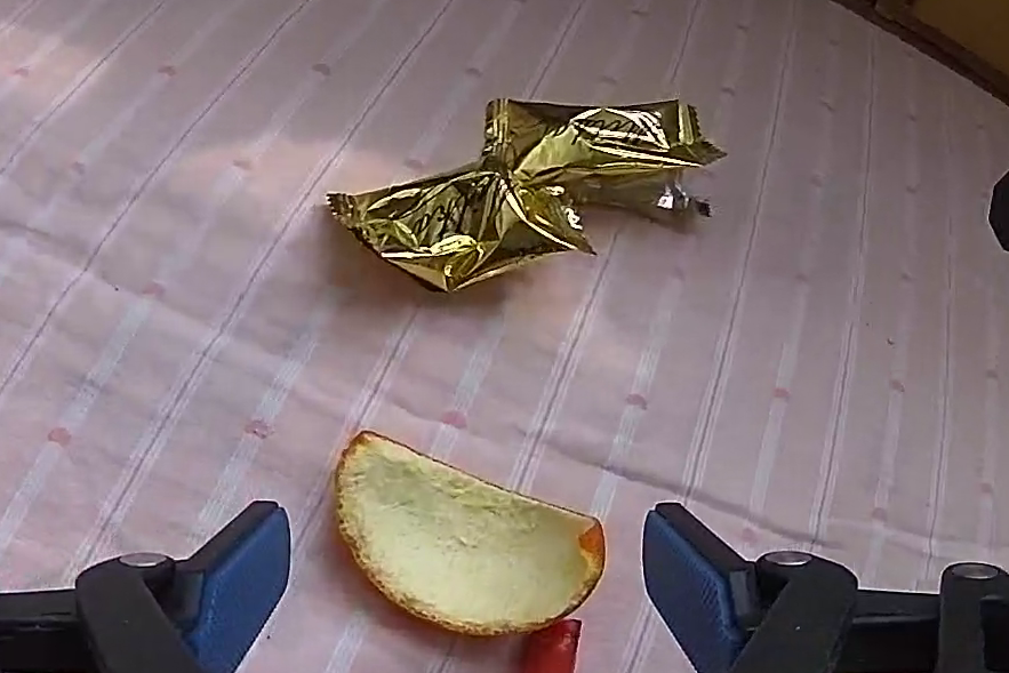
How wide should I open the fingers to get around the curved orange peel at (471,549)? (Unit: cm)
approx. 3.7 cm
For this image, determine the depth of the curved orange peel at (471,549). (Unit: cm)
approx. 19.9 cm
